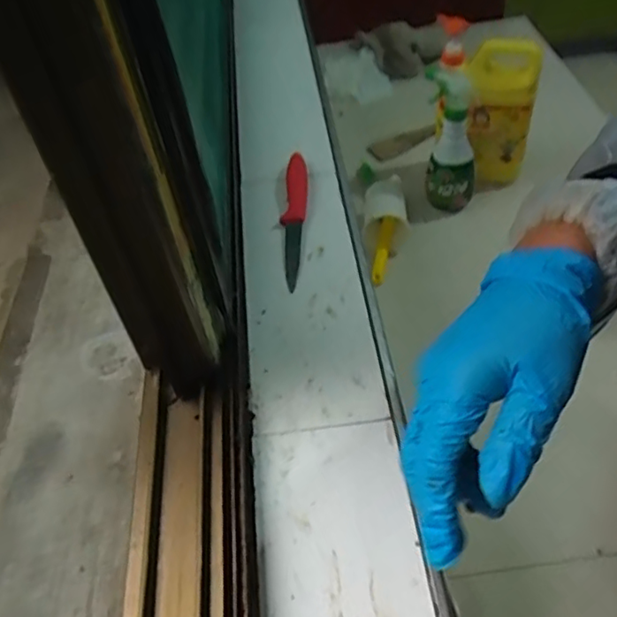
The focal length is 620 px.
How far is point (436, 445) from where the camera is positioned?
0.285 m

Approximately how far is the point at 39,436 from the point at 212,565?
0.610 feet

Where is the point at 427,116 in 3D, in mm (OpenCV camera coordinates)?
(295, -478, 1545)

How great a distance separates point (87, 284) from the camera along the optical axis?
58.5cm

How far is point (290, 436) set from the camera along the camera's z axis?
44.4cm

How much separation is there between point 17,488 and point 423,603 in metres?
0.286

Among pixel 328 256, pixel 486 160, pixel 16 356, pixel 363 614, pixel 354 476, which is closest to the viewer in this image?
pixel 363 614

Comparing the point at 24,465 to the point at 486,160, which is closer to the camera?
the point at 24,465

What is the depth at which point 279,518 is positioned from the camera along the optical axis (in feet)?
1.322

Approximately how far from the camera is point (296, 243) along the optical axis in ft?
1.934

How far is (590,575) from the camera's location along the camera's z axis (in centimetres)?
63.1

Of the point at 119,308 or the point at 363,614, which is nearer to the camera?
the point at 363,614

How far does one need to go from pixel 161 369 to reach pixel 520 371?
280 millimetres

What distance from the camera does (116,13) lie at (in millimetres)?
293

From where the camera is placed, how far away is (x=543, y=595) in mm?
619

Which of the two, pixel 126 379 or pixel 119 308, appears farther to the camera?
pixel 126 379

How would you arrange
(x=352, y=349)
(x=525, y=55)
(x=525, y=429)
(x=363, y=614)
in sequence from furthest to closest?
(x=525, y=55) > (x=352, y=349) > (x=363, y=614) > (x=525, y=429)

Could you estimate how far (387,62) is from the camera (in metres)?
1.501

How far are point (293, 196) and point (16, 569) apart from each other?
0.403 metres

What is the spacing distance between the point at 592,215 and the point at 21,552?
404mm

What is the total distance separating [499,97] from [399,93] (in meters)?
0.513

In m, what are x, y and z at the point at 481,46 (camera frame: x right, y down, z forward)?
(0.276, -0.419, 0.995)

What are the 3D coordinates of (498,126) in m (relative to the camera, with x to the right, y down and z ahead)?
(0.314, -0.301, 1.029)
